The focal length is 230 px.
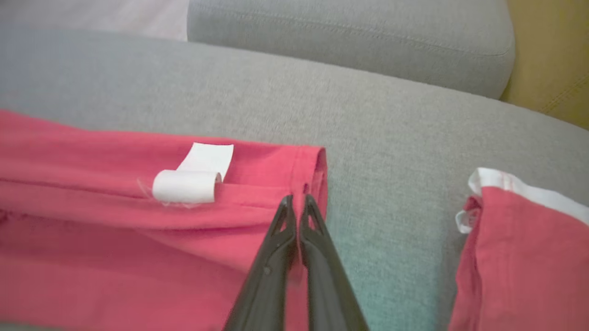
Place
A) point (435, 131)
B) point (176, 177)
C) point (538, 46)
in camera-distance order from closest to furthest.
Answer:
point (176, 177)
point (435, 131)
point (538, 46)

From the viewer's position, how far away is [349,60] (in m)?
0.348

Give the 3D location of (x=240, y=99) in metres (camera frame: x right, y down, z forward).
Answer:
(-0.049, -0.076, 0.206)

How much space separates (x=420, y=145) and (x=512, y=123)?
121 millimetres

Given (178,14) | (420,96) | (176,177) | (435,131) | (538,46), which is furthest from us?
(178,14)

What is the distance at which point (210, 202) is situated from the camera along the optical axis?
115 millimetres

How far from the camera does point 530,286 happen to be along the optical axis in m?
0.102

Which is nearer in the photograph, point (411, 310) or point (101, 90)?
point (411, 310)

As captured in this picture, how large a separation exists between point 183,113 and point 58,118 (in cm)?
11.0

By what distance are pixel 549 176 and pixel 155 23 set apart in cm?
123.3

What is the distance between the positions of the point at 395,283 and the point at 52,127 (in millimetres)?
272

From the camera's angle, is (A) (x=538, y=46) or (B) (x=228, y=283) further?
(A) (x=538, y=46)

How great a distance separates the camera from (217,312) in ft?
0.395

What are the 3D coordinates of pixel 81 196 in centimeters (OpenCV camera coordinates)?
(-11.9, 0.7, 12.3)

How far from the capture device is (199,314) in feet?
0.395

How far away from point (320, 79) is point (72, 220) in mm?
225

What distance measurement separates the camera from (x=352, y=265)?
0.461 ft

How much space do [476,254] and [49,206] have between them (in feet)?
0.750

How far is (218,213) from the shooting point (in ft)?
0.383

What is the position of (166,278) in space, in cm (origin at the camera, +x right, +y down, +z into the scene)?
(-7.3, 5.4, 12.7)

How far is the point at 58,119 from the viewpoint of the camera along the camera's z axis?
0.188m

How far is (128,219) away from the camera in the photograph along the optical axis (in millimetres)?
118

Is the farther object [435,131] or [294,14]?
[294,14]
